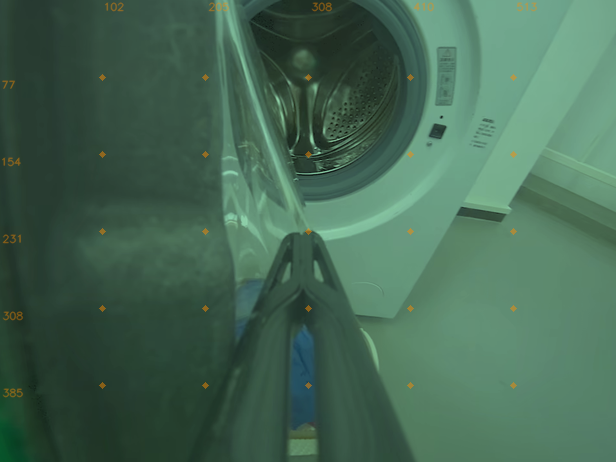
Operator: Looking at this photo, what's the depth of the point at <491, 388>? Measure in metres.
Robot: 0.713 m
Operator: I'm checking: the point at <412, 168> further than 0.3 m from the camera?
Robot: yes
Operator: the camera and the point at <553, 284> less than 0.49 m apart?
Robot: no
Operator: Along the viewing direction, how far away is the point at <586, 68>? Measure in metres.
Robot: 0.986 m
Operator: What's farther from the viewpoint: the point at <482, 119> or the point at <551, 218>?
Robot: the point at <551, 218>
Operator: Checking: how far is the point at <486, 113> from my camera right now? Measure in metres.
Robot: 0.469 m
